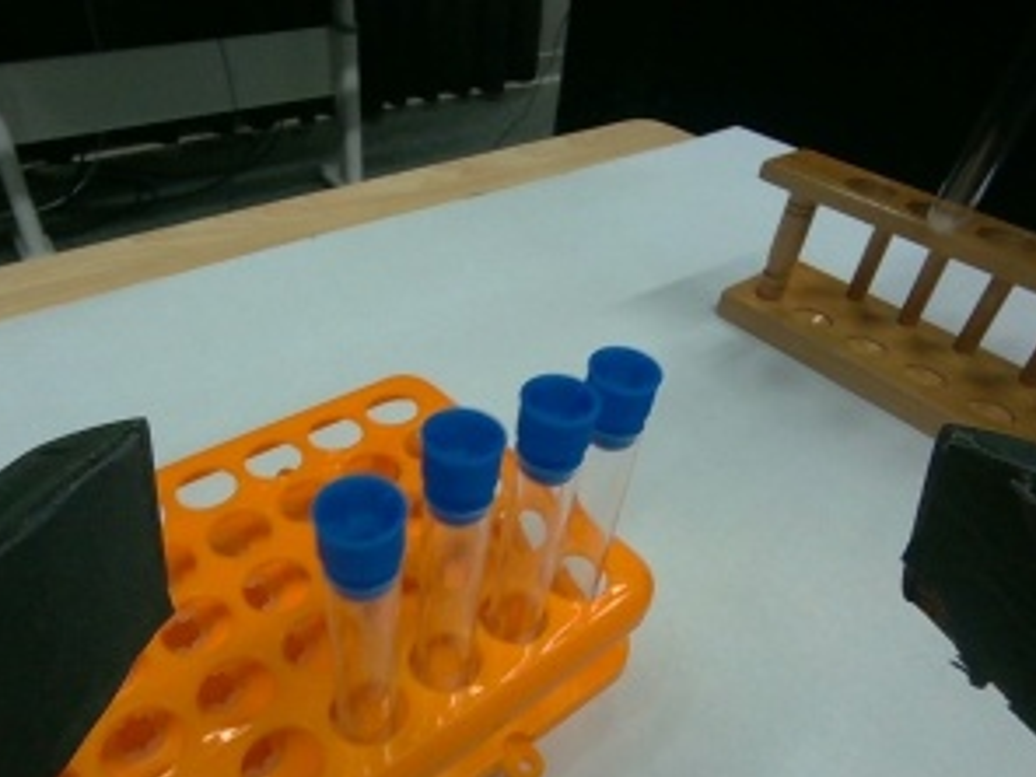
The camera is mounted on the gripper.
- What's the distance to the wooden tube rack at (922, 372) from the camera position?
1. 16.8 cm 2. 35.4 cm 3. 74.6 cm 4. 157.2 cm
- 2.
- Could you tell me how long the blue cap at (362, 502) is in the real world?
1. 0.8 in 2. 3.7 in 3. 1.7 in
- 1.
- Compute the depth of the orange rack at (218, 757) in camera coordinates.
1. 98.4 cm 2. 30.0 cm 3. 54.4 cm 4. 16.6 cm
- 4.
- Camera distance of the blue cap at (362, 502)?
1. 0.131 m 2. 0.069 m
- 1.
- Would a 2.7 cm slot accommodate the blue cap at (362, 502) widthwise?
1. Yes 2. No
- 1.
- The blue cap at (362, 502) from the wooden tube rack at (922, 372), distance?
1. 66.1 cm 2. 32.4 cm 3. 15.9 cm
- 2.
